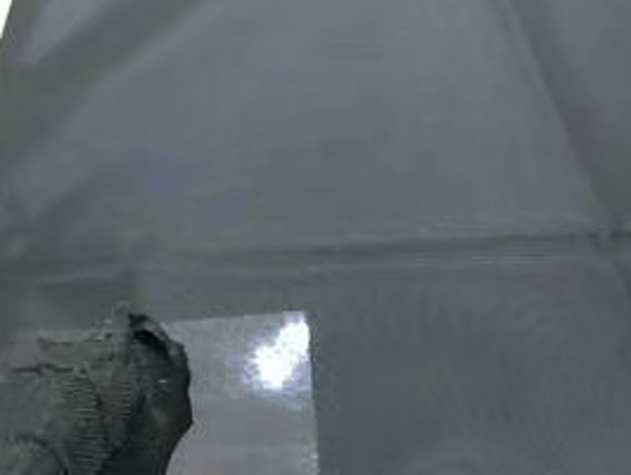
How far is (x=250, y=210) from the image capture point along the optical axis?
25.6cm

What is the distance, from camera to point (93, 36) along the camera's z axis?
317 millimetres

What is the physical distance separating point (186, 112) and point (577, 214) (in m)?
0.117

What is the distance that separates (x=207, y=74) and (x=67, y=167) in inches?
2.15

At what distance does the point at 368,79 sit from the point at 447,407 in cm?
13.0

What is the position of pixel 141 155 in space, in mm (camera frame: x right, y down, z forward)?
(-47, -22, 275)

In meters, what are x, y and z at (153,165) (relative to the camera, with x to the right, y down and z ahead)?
(-0.044, -0.020, 0.271)

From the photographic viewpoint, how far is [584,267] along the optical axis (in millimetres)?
236

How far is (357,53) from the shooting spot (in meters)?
0.310

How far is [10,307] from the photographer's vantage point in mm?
236

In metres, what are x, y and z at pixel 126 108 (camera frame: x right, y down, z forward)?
(-0.054, -0.037, 0.291)

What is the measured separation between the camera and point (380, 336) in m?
0.219

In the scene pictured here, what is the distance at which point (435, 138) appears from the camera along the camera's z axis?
0.913 feet

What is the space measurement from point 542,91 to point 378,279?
0.322 ft

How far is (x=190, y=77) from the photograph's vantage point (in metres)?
0.302

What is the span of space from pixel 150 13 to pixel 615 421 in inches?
8.12

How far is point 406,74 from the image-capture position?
302 mm
